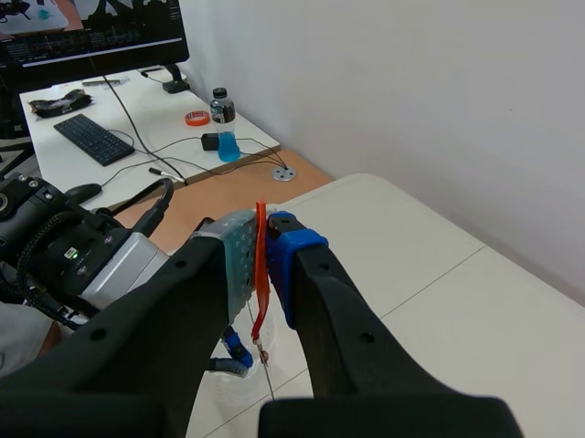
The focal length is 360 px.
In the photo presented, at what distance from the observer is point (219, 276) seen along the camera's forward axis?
9.9 centimetres

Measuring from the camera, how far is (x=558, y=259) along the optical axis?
0.61m

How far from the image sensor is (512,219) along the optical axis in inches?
25.80

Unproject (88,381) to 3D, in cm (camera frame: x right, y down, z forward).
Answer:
(-3.2, 2.5, 5.4)

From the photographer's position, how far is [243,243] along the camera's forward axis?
0.12m

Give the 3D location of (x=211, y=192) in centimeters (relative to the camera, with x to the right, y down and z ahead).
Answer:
(-24.8, -7.2, 103.3)

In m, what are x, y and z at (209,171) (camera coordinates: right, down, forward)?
(-0.270, -0.141, 1.098)

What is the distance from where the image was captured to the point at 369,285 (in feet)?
1.66

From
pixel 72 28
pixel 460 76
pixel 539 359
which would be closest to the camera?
pixel 539 359

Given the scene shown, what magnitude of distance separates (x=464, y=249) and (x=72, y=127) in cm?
137.6

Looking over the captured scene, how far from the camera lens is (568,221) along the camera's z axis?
576mm

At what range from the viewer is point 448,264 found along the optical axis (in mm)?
533

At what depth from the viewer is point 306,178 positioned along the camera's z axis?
1073 mm

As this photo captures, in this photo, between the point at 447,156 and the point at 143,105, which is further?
the point at 143,105

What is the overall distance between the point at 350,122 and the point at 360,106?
62 millimetres

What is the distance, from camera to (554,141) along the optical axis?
1.782 ft

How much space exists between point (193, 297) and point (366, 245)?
496 millimetres

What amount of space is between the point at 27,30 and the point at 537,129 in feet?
4.56

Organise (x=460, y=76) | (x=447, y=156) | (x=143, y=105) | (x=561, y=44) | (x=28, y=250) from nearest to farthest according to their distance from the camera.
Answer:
(x=28, y=250), (x=561, y=44), (x=460, y=76), (x=447, y=156), (x=143, y=105)

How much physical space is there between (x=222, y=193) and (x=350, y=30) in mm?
536

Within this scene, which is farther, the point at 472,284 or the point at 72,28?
the point at 72,28

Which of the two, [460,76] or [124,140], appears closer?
[460,76]

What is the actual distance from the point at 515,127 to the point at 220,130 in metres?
0.80
